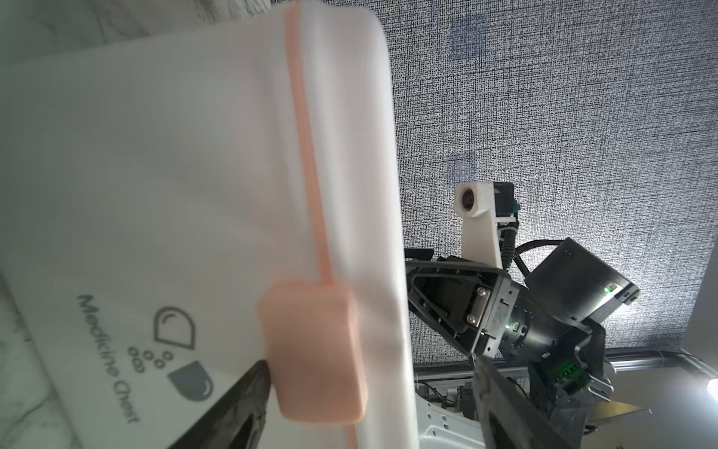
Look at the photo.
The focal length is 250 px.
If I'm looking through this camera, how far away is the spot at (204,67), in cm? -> Roughly 7.1 cm from the viewpoint.
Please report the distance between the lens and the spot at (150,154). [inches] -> The spot at (150,154) sits about 3.2 in away.
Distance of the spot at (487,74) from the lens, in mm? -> Looks like 492 mm.
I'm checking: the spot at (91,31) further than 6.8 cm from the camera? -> Yes.
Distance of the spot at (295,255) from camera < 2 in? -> No.
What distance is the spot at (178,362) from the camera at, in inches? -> It's 4.0 in away.
